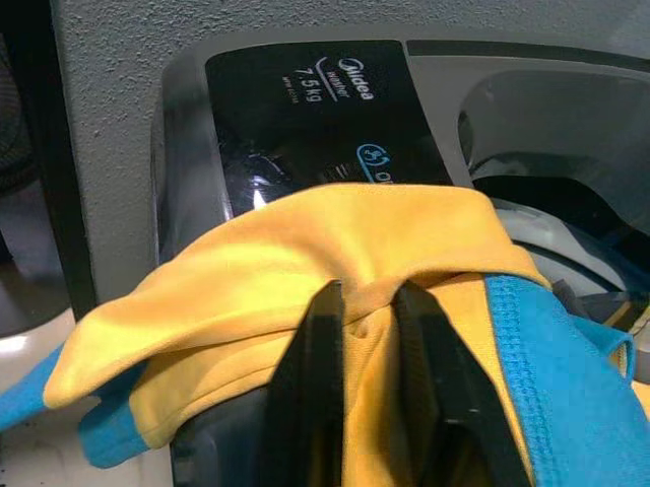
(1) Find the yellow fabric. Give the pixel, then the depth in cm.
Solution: x=305, y=253, 11.6 cm
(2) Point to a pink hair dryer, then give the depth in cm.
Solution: pink hair dryer not visible
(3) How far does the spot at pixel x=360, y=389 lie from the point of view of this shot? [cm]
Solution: 9.6 cm
